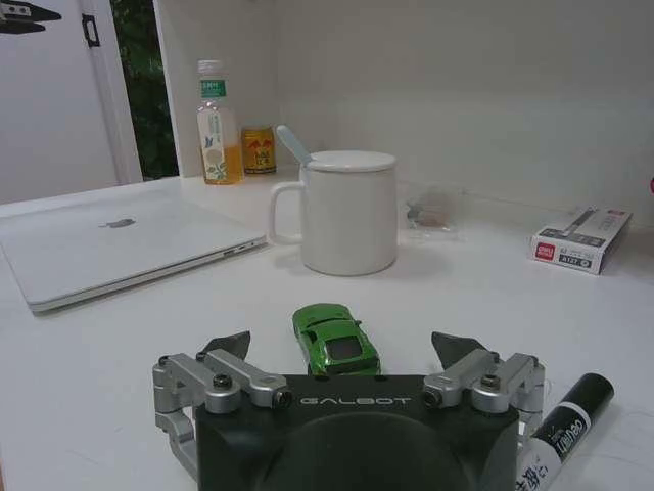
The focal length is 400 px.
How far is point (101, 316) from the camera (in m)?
0.294
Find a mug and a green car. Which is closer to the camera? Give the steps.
Mug: at (348, 202), depth ≈ 32.6 cm
Green car: at (337, 348), depth ≈ 21.4 cm
Compare the depths: 21.4 < 32.6
Closer: green car
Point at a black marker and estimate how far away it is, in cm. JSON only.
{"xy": [546, 450], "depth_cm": 16.1}
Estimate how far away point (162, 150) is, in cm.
245.3
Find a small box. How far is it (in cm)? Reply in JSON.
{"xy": [579, 240], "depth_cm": 34.9}
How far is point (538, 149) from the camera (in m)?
0.511
